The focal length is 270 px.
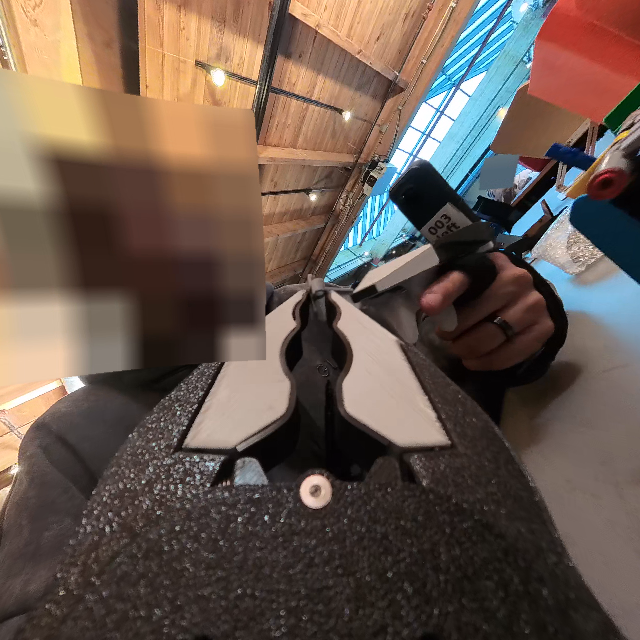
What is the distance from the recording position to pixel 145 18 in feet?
6.148

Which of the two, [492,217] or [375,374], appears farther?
[492,217]

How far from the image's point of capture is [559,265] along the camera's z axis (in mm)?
364

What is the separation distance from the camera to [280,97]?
3090mm

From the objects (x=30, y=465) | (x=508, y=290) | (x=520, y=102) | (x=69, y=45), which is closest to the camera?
(x=508, y=290)

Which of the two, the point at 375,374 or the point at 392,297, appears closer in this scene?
the point at 375,374

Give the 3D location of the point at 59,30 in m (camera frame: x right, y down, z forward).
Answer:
(-1.246, -1.384, 1.283)

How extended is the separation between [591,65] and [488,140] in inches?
231.76

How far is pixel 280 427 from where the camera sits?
68 mm

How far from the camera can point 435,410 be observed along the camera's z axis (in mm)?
72

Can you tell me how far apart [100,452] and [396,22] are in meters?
5.361

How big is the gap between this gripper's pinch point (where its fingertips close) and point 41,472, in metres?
0.355

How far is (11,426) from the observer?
2.774 metres

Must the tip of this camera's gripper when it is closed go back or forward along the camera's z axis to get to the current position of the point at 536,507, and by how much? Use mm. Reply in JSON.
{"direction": "back", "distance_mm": 100}

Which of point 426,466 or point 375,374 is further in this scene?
point 375,374

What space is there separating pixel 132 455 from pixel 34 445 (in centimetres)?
37.1

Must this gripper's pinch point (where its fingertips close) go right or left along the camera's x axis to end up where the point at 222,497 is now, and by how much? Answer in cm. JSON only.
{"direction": "left", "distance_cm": 1.8}

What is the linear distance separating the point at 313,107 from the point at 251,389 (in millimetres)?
4489

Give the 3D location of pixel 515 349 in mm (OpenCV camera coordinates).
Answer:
(148, 23, 203)

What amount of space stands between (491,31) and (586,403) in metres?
6.760

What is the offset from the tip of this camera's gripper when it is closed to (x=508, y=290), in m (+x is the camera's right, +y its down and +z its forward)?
(0.138, -0.006, 0.043)

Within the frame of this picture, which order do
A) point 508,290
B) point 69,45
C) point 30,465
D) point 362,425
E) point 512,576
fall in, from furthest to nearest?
point 69,45 → point 30,465 → point 508,290 → point 362,425 → point 512,576

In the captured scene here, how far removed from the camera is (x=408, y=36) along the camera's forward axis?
386.2 centimetres

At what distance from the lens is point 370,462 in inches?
2.78

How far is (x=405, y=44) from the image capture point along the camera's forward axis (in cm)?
394.6

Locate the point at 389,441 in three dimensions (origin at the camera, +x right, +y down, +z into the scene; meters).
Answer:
(0.017, 0.029, 0.064)

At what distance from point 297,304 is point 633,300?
280 mm
